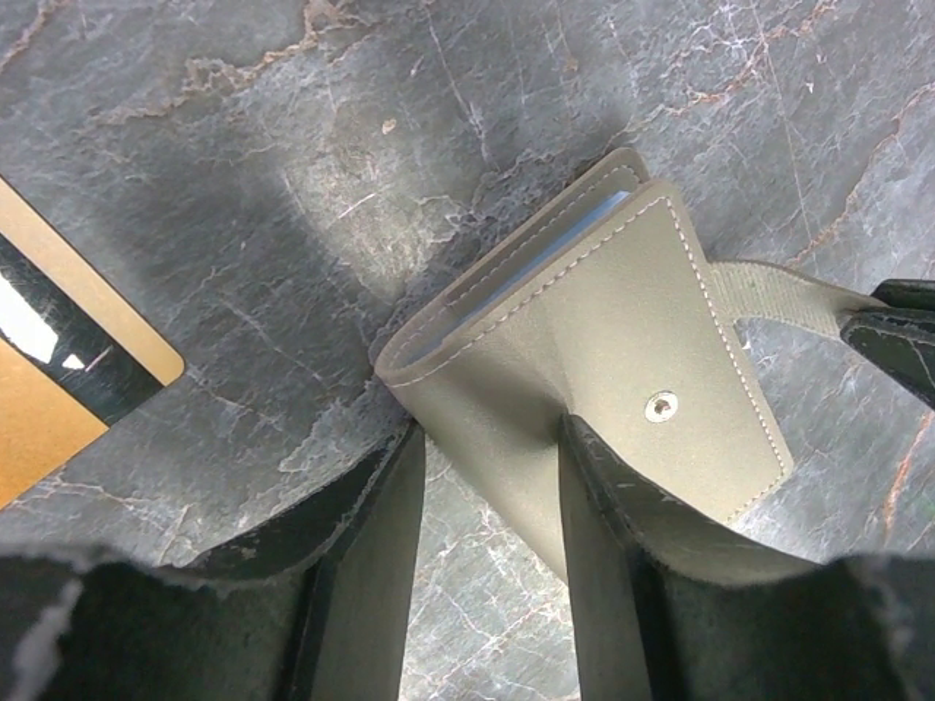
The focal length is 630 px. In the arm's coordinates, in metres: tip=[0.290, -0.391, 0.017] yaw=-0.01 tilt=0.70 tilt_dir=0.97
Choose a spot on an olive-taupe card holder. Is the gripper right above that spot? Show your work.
Olive-taupe card holder: at (582, 327)
Spot straight below the gripper: (486, 431)
Error right in the image ≈ 0.017 m
Error up in the image ≈ 0.027 m
Image right, in the arm's axes = (cos(yaw), sin(yaw)) = (cos(-0.01), sin(-0.01)) = (1.000, -0.010)
Image up, in the arm's axes = (-sin(yaw), cos(yaw)) = (0.010, 1.000)
Move = error right × image right + error up × image up = 0.017 × (1.000, -0.010) + 0.027 × (0.010, 1.000) = (0.017, 0.027) m
Target = tip + move = (0.290, -0.391) + (0.017, 0.027) = (0.307, -0.364) m
Length of the move = √(0.017² + 0.027²) = 0.032 m
Lined up (within 0.02 m)? 0.032 ≥ 0.02, so no
